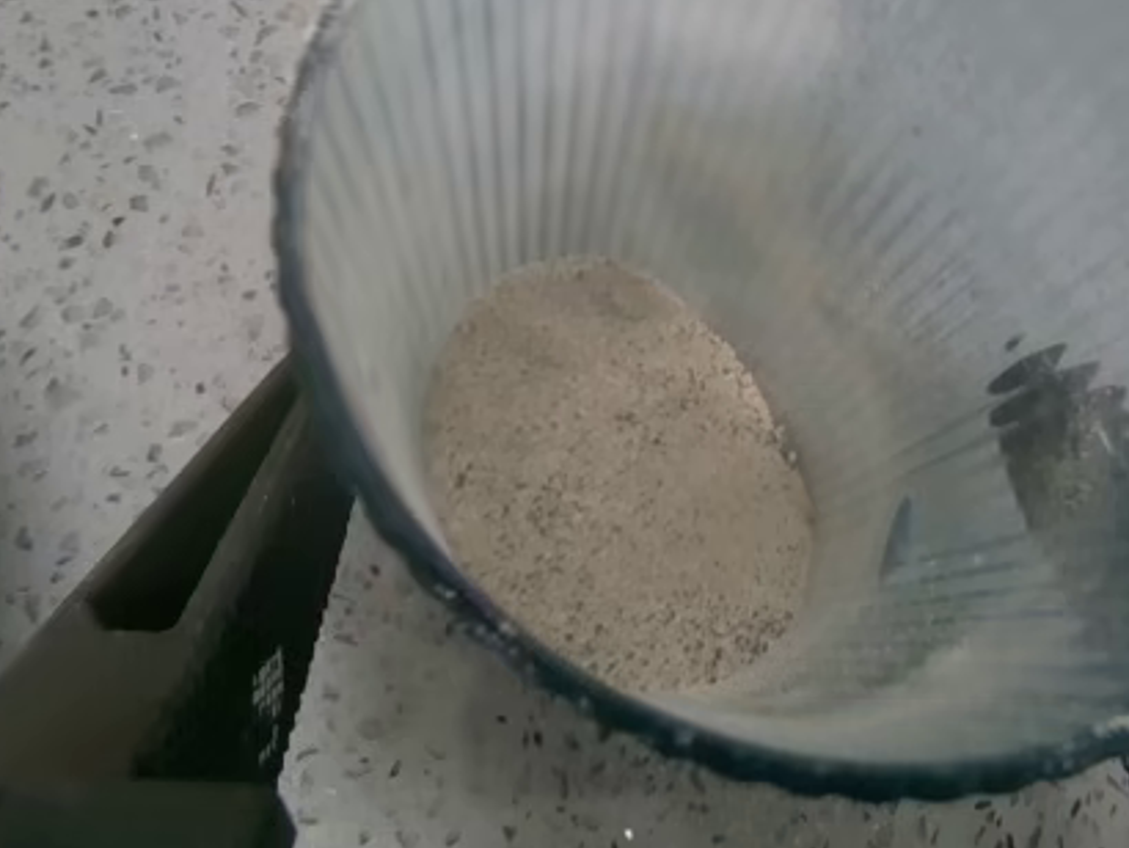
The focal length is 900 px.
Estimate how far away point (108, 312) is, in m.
0.165
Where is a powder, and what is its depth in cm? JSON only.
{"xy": [618, 488], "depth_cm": 16.7}
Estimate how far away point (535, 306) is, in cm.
17.6
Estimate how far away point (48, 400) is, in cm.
15.8
